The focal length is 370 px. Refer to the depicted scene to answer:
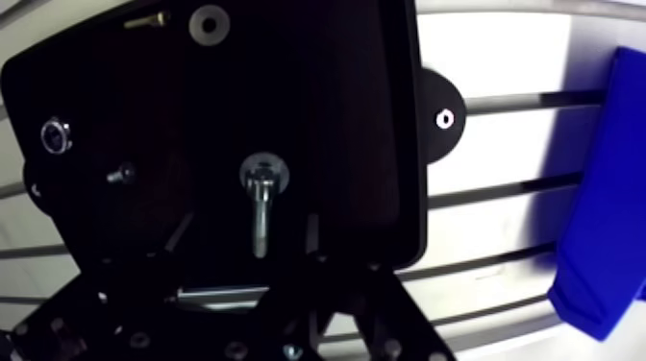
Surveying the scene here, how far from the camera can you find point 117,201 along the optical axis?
0.176 metres

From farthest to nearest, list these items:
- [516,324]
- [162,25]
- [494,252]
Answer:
1. [516,324]
2. [494,252]
3. [162,25]

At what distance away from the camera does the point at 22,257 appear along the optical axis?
0.209 metres

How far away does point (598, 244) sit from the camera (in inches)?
6.31

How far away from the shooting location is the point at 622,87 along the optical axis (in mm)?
140

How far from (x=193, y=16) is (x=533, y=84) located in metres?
0.159

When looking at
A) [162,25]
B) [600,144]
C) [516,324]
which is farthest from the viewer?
[516,324]

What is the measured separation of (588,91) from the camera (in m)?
0.158

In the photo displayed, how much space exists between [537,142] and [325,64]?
0.388 feet

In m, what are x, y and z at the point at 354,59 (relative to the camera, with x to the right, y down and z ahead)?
(0.015, -0.055, 0.146)

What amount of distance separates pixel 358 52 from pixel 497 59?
0.066m

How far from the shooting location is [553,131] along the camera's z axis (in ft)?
0.544

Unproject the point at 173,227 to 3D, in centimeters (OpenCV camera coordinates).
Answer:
(-7.7, 1.9, 18.5)

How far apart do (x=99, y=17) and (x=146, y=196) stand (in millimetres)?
93

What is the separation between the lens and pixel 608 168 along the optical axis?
0.155m

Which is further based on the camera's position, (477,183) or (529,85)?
(477,183)

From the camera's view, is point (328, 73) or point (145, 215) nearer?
point (328, 73)

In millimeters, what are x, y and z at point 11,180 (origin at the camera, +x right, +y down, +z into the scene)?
(-199, -6, 176)

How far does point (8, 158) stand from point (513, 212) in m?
0.309

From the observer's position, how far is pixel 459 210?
18.9cm

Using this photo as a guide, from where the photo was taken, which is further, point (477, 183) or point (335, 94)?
point (477, 183)

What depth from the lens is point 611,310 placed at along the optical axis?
14.0cm

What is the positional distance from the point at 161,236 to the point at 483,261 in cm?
19.1
